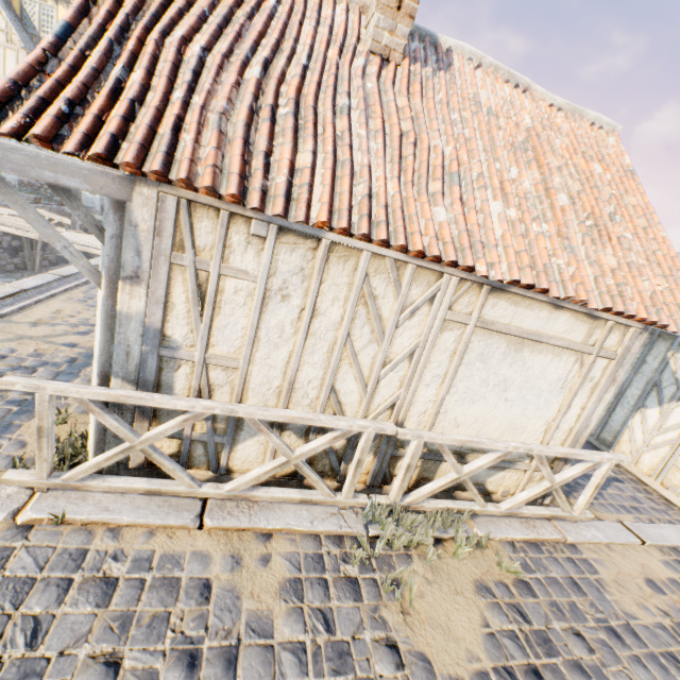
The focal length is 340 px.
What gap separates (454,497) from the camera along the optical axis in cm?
459

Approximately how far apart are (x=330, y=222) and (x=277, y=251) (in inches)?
21.3

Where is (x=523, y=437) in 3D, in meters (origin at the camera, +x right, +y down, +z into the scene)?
(2.43, 1.29, 4.50)

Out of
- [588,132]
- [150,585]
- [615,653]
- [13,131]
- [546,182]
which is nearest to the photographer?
[13,131]

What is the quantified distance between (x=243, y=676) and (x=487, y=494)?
3.63 meters

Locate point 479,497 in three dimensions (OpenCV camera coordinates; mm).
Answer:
(1753, 1980, 4266)

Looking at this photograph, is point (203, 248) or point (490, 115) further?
point (490, 115)

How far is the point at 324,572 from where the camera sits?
10.4ft

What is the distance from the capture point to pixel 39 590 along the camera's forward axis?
96.3 inches

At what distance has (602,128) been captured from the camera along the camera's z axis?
6.05 meters

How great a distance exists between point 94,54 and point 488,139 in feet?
14.1

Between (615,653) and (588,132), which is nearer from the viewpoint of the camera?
(615,653)

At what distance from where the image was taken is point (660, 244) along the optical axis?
4.93 meters

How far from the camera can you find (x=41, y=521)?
286 centimetres

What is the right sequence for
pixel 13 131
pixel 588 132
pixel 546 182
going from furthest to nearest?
pixel 588 132
pixel 546 182
pixel 13 131

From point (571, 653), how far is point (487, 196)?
461cm

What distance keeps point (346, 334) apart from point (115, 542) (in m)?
2.73

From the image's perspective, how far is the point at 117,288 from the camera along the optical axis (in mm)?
2912

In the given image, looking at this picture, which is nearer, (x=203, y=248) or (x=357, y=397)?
(x=203, y=248)

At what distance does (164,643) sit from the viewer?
2361 millimetres

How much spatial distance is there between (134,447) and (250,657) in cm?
190

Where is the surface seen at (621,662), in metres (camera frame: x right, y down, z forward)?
(2.61, 2.99, 3.15)

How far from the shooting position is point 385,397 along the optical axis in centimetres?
385
